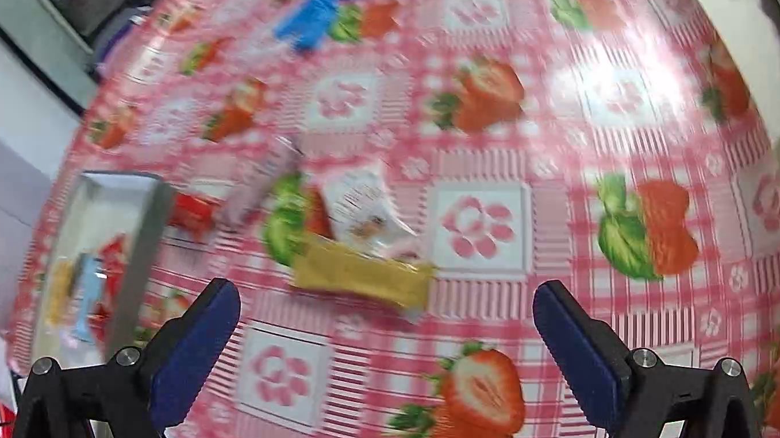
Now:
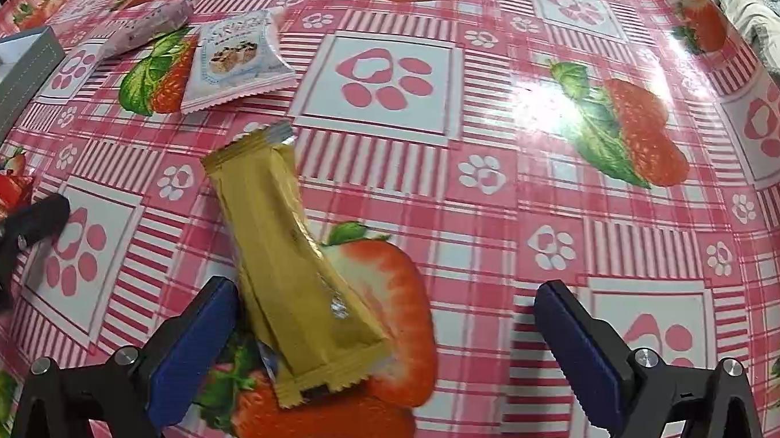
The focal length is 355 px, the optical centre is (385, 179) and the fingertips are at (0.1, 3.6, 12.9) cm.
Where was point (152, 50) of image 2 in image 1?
[276, 199]
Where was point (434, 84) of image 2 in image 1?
[513, 228]
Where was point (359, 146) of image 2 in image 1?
[470, 289]
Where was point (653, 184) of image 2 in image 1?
[666, 276]
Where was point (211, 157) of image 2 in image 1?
[372, 305]
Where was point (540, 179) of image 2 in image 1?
[585, 294]
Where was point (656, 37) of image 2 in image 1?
[686, 107]
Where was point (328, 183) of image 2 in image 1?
[456, 318]
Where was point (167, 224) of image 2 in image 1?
[355, 355]
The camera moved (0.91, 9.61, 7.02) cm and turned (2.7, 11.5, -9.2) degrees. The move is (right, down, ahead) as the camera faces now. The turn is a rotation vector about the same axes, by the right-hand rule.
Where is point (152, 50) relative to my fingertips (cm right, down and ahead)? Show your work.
Same point in image 1: (276, 199)
Lens distortion: too large to triangulate
Depth ≈ 18.6 cm
Right of the camera ≈ -15.4 cm
Down from the camera ≈ -8.6 cm
Offset = (right, down, depth) − fingertips = (-15.4, -8.6, 18.6) − (0.1, 3.6, 12.9) = (-15.5, -12.2, 5.7) cm
Between the fingers? no
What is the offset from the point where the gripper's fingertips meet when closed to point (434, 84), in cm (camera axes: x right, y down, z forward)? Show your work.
Same point in image 1: (513, 228)
Lens distortion: small
Without the rotation = (513, 228) rotated by (-2.7, -11.5, 9.2) degrees = (428, 256)
Shift in y = 256 − 84 = 172 px
Pixels from centre = 256 − 179 = 77 px
Depth = (focal length × move down − pixels from centre × move ahead) ÷ shift = (355 × 9.61 − 77 × 7.02) ÷ 172 = (3411.55 − 540.54) ÷ 172 = 2871.01 ÷ 172 = 16.7 cm
Right of the camera ≈ 2.4 cm
Down from the camera ≈ -4.6 cm
Offset = (right, down, depth) − fingertips = (2.4, -4.6, 16.7) − (0.1, 3.6, 12.9) = (2.3, -8.2, 3.8) cm
Between the fingers? no
